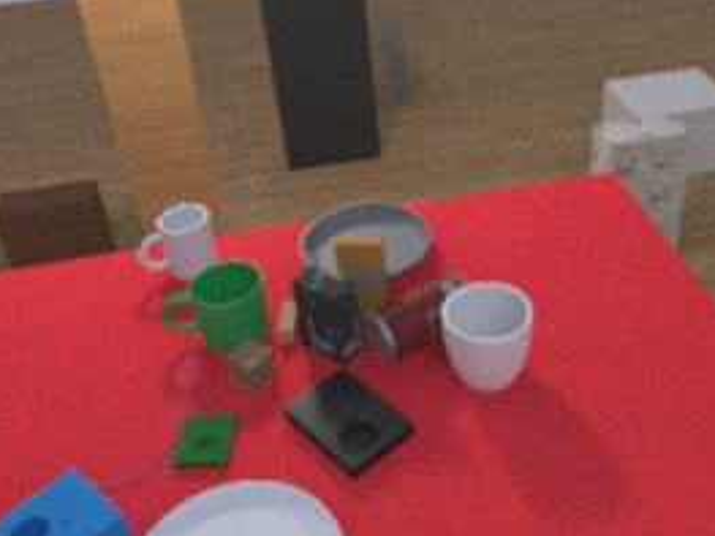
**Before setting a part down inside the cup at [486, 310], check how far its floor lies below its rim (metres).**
0.09

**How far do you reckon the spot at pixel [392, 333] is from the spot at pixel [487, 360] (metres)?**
0.12

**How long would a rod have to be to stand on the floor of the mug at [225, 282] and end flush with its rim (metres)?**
0.07

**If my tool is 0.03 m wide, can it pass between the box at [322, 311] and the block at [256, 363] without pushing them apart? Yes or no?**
yes

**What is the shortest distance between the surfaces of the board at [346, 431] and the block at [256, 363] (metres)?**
0.05

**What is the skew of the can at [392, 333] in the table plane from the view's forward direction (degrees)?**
64

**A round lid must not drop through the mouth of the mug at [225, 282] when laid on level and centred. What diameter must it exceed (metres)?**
0.08

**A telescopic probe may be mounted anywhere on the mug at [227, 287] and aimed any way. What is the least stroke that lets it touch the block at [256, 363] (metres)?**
0.02

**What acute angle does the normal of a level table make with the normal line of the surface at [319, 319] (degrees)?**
90

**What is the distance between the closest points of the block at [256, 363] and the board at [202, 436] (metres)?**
0.04

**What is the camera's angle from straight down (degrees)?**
53

